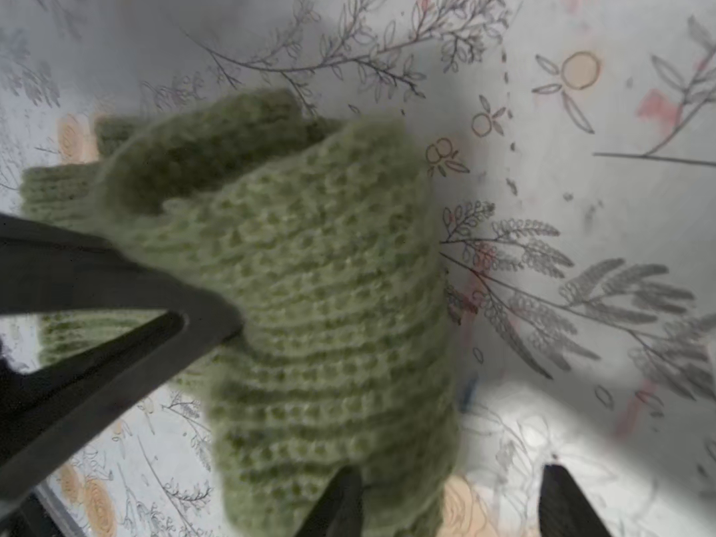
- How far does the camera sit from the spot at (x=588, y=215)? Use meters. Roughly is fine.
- 0.10 meters or so.
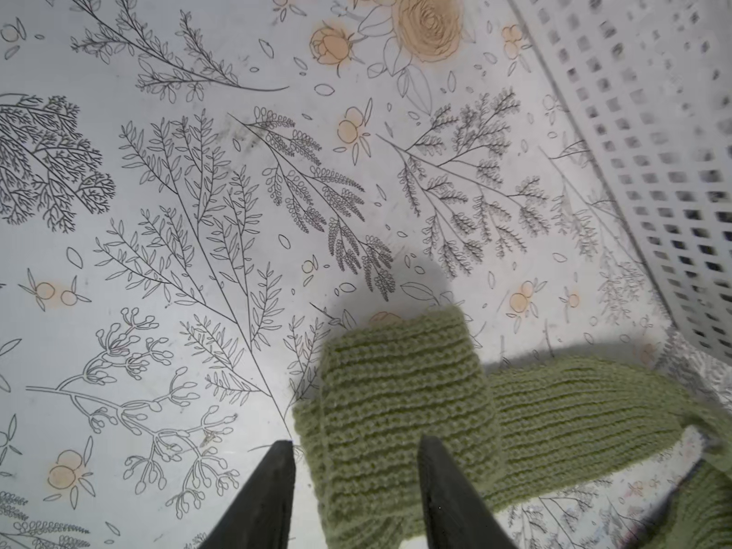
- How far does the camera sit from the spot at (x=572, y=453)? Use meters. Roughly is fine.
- 0.21 meters or so.
